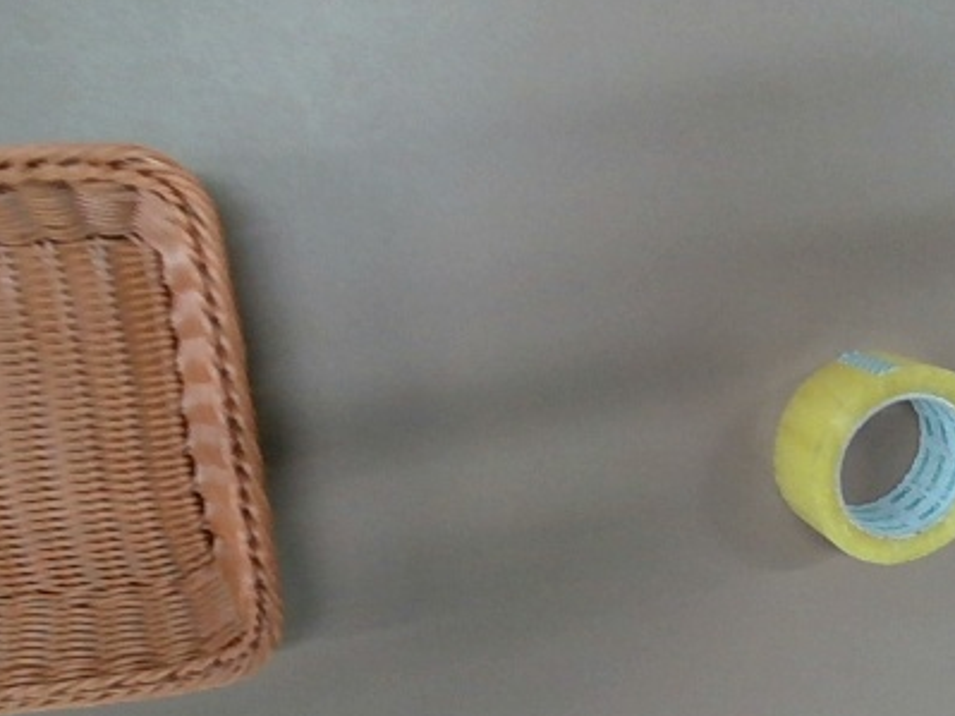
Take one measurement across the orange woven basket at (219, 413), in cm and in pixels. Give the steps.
Real size ≈ 24.6 cm
Edges: (3, 148), (21, 708)
Apparent size = √((21 - 3)² + (708 - 148)²) = 560 px
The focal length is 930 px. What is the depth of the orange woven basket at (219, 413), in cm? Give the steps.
Distance = focal length × real size / apparent size = 930 × 24.6 / 560 = 40.9 cm
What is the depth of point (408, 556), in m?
0.505
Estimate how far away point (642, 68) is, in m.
0.454
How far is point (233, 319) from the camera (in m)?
0.394
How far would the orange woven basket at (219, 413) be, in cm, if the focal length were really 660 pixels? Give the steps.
Distance = focal length × real size / apparent size = 660 × 24.6 / 560 = 29.0 cm
